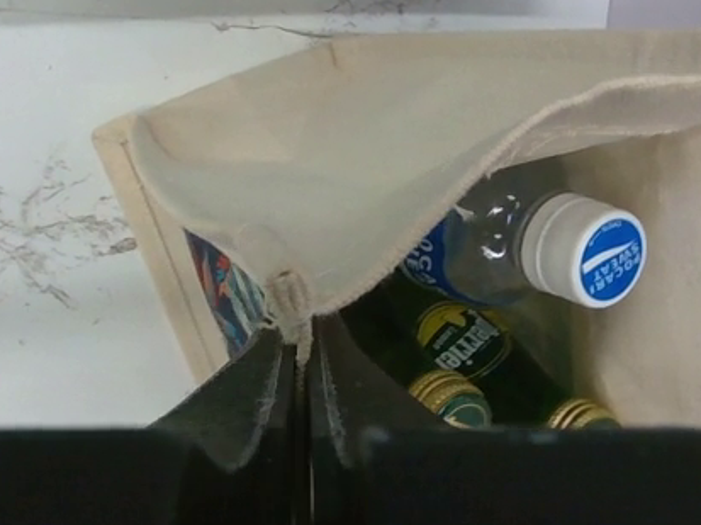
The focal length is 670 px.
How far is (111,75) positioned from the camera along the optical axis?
308mm

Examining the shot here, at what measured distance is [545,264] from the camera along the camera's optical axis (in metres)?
0.199

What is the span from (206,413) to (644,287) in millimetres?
173

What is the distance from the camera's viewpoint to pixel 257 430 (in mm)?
78

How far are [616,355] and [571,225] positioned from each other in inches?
2.96

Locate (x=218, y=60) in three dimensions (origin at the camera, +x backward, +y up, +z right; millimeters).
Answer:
(-330, 103, -68)

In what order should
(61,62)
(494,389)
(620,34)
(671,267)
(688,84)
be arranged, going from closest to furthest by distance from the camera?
(688,84) < (620,34) < (671,267) < (494,389) < (61,62)

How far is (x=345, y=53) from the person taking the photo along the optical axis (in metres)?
0.325

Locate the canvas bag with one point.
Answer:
(450, 141)

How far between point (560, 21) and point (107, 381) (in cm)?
35.3

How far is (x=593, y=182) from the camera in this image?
207 mm

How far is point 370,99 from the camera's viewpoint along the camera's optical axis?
0.918ft

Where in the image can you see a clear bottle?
(583, 250)

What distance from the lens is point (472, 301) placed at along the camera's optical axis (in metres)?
0.236

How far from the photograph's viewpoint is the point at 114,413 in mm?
355

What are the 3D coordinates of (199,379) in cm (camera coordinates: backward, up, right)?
(-37.1, -6.5, -8.5)

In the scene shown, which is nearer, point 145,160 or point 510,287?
point 510,287

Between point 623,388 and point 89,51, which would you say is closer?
point 623,388

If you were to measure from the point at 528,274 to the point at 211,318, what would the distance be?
0.660ft
